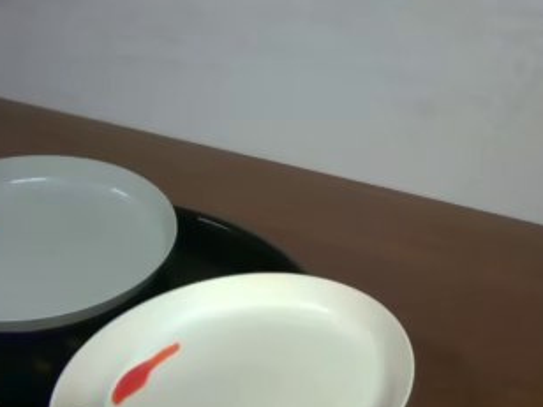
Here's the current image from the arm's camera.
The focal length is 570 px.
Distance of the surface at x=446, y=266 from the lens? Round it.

~49 centimetres.

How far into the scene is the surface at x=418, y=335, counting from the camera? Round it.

~40 centimetres.

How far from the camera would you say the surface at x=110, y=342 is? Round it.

~35 centimetres.

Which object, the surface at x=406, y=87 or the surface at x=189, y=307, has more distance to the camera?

The surface at x=406, y=87.

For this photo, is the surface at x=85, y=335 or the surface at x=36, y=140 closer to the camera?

The surface at x=85, y=335.

